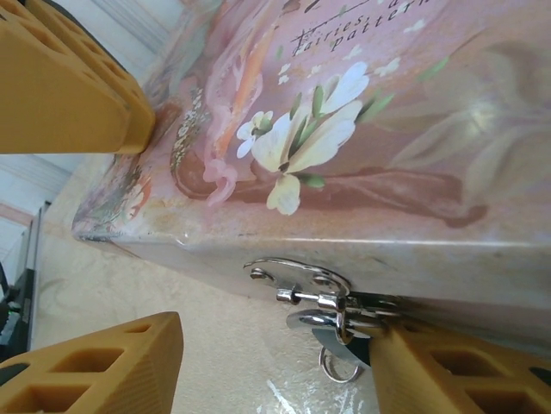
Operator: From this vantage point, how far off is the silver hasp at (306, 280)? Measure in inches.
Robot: 2.4
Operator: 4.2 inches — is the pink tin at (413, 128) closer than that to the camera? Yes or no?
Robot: yes
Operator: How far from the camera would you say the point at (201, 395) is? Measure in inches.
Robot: 6.4
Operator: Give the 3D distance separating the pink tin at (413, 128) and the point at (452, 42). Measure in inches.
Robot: 0.6
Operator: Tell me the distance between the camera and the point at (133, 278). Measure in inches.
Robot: 10.4
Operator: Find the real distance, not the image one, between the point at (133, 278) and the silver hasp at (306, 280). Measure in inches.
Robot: 9.4
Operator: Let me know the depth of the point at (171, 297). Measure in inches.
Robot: 8.5
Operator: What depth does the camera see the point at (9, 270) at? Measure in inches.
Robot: 22.3
